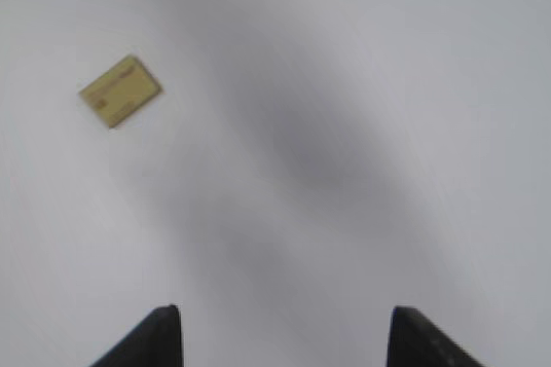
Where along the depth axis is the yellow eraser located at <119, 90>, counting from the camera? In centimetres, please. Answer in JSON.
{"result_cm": 24.6}
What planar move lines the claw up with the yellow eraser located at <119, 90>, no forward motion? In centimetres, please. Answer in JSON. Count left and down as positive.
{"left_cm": 7.9, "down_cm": -4.0}
